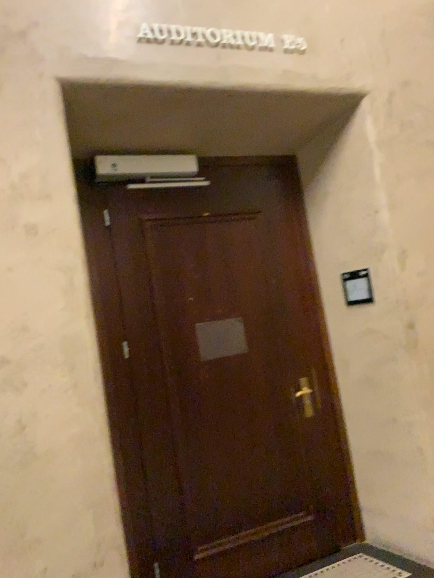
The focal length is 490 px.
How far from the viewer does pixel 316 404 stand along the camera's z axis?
3092 millimetres

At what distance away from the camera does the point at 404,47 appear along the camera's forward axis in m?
2.91

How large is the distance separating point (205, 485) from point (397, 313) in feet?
4.80

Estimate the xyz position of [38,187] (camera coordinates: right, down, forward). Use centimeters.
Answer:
(-75, -42, 204)

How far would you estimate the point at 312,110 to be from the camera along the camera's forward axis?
2781mm

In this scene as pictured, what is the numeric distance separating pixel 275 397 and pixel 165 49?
202cm

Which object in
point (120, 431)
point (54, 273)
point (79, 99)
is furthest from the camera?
point (120, 431)

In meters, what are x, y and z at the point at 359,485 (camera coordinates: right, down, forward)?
(0.89, 1.25, 3.06)

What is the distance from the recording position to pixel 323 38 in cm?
269

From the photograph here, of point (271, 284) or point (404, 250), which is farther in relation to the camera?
point (271, 284)

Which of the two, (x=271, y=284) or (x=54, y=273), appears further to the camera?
(x=271, y=284)

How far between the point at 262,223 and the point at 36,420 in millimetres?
1792

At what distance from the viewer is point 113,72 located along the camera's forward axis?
221 centimetres

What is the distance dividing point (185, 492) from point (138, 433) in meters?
0.43

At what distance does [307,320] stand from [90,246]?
56.4 inches

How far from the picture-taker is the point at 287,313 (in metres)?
3.07

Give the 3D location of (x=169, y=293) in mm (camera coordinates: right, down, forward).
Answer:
(-280, 36, 2809)

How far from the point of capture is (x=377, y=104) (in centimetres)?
279

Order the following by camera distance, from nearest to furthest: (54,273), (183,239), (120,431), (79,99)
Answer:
1. (54,273)
2. (79,99)
3. (120,431)
4. (183,239)

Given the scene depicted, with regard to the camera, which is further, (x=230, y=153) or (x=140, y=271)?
(x=230, y=153)

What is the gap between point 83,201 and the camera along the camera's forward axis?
2723 millimetres

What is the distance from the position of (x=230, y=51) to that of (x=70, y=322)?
1.57m

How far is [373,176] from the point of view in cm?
276
